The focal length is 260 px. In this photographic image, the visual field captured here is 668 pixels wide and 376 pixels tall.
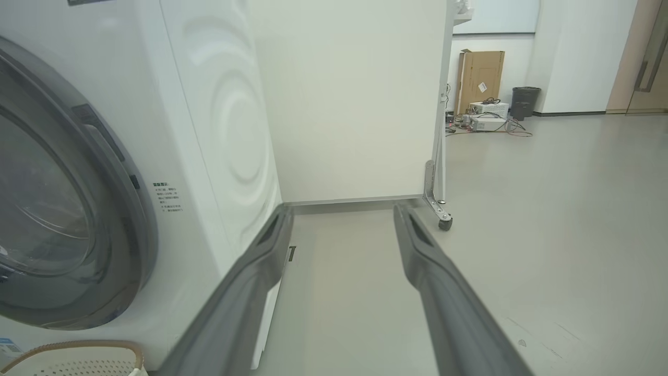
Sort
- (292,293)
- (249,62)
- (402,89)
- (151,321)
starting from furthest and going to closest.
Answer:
1. (402,89)
2. (292,293)
3. (249,62)
4. (151,321)

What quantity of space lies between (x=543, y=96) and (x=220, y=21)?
303.8cm

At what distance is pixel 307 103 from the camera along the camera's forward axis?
89.8 cm

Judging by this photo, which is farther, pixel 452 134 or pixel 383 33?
pixel 452 134

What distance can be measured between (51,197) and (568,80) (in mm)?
3428

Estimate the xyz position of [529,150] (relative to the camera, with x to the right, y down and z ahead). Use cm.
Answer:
(132.9, -37.8, 166.2)

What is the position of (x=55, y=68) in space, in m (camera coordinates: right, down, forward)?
(-0.310, -0.155, 0.270)

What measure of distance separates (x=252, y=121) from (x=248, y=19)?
0.250m

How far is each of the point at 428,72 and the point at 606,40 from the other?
2608 mm

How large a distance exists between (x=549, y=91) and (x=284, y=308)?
3.047 meters

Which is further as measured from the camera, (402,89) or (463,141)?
(463,141)

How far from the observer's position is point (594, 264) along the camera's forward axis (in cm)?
72.5

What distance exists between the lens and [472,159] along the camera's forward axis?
5.243ft

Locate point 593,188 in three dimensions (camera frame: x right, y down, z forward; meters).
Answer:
(1.228, -0.083, 1.133)

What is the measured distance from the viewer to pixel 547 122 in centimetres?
229.3

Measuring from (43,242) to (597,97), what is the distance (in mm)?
3722

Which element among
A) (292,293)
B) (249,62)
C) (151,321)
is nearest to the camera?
(151,321)

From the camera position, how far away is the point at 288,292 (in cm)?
75.0

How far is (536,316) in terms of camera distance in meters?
0.600

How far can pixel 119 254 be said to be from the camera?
13.33 inches

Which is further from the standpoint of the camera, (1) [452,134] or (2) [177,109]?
(1) [452,134]

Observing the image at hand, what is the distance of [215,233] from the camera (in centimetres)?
39.7

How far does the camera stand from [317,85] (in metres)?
0.874
